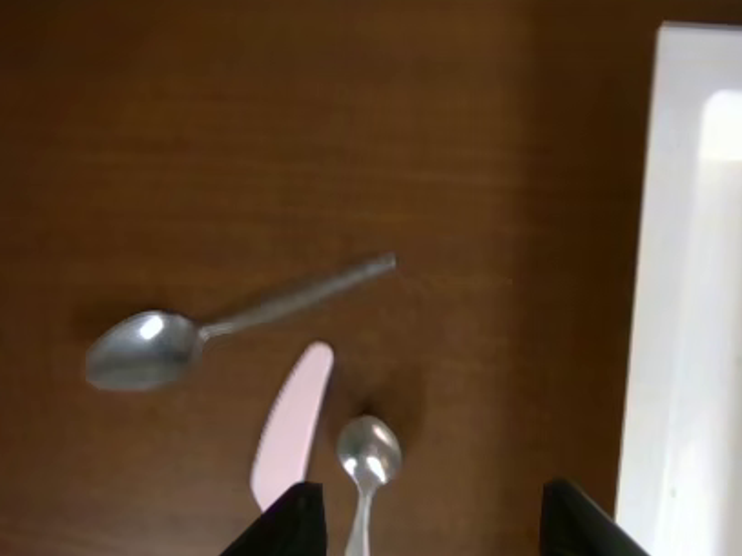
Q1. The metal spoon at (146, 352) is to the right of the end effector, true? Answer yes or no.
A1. no

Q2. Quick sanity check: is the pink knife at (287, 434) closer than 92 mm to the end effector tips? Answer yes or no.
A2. no

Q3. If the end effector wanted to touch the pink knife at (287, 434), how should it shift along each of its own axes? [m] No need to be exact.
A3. 0.07 to the left; 0.09 down; 0.14 forward

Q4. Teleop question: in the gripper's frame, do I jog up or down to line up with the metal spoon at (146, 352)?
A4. down

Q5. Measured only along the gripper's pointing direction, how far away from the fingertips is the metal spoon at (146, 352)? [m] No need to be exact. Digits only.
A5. 0.15

